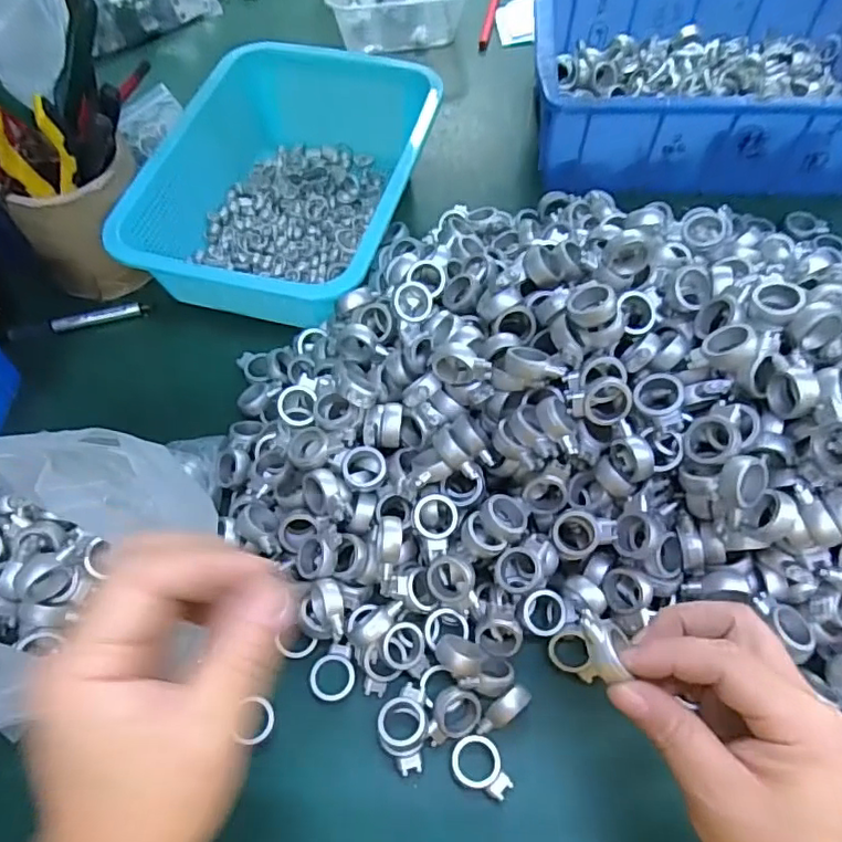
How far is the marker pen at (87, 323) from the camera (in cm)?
48.4
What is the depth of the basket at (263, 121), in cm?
49.2
